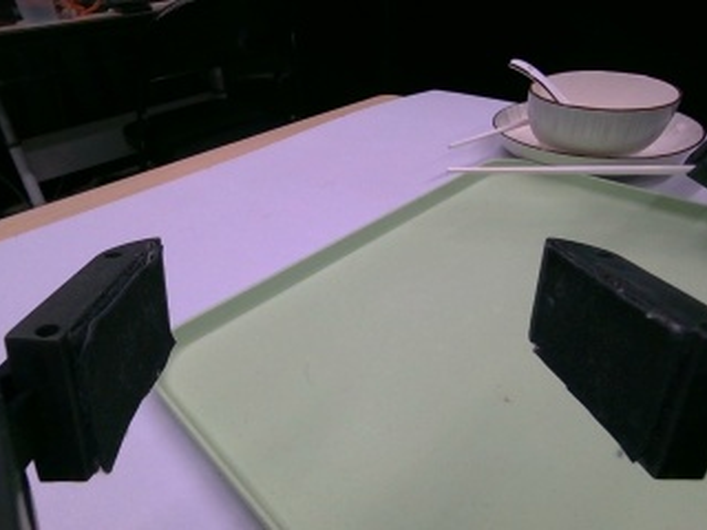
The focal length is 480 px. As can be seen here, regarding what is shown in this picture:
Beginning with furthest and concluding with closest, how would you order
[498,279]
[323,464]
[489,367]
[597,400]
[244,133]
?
[244,133] > [498,279] > [489,367] > [323,464] > [597,400]

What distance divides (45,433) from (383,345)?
21.3 centimetres

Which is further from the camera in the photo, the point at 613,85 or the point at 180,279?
the point at 613,85

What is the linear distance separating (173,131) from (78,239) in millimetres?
1073

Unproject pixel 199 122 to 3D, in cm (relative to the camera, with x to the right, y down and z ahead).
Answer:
(-46.4, -43.0, 141.4)

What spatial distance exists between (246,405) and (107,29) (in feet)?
4.02

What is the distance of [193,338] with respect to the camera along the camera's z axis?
0.906 ft

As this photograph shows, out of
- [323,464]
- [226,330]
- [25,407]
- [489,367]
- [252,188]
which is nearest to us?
[25,407]

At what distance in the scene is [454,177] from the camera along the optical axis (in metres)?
0.46

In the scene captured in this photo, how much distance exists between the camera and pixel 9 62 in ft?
4.35

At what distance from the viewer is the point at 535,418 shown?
0.23 m

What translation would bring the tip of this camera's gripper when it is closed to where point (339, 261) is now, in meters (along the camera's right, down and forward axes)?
(-0.012, -0.004, 0.231)

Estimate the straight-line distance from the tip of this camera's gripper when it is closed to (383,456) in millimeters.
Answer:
131

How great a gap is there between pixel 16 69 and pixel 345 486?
165.8 cm

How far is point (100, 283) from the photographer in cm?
8.0

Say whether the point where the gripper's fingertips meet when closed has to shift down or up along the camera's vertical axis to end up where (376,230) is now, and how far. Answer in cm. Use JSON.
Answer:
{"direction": "up", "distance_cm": 2.8}

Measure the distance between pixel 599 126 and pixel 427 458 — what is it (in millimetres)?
317

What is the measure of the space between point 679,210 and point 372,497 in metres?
0.33

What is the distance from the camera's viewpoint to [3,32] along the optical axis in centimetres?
101.7

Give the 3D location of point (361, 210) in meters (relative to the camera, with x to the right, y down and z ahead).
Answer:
(0.006, -0.046, 0.412)

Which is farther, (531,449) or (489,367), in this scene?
(489,367)

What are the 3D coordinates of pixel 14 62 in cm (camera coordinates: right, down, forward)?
(-100.0, -59.7, 133.4)

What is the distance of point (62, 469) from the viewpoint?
7.0 cm

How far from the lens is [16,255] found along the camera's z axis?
371 mm

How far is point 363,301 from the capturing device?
0.30 metres

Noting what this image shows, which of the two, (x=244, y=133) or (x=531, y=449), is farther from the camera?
(x=244, y=133)

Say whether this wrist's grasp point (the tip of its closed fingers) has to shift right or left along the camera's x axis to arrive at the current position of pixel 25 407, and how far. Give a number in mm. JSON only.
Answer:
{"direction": "left", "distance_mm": 49}
